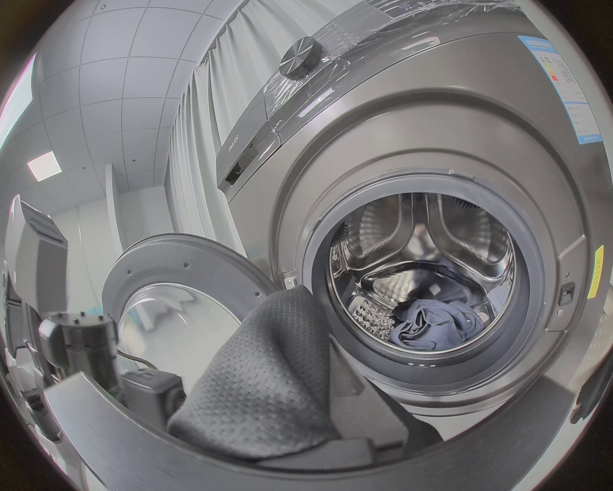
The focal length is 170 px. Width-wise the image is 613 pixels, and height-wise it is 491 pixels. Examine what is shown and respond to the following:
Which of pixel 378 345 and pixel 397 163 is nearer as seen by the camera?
pixel 397 163

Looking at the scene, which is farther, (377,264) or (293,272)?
(377,264)

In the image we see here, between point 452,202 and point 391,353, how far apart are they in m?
0.36

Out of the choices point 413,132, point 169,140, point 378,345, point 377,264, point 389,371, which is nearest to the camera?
point 413,132

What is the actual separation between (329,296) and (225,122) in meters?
1.41

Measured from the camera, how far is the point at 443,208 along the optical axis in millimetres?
320

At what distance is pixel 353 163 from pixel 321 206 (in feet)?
0.22

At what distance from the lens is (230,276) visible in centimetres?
25.3

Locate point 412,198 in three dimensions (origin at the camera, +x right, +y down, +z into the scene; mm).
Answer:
(261, -116, 360)

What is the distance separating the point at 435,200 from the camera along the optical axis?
1.065 ft

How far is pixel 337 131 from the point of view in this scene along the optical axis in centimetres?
15.6

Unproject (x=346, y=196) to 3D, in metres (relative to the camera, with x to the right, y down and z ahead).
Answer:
(0.043, -0.053, 0.175)

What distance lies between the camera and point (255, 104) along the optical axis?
8.15 inches

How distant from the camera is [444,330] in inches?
9.91

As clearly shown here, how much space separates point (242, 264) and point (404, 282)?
1.516ft

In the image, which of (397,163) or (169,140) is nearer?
(397,163)

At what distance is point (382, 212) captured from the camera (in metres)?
0.43

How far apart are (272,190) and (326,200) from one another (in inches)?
3.47

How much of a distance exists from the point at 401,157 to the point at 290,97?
5.74 inches

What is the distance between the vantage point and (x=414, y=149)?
4.80 inches

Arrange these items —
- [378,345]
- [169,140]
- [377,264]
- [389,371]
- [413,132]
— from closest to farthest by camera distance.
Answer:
[413,132]
[389,371]
[378,345]
[377,264]
[169,140]

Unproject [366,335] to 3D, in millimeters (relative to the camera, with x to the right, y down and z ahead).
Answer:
(121, 183, 301)

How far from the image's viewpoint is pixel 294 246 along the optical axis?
0.862ft
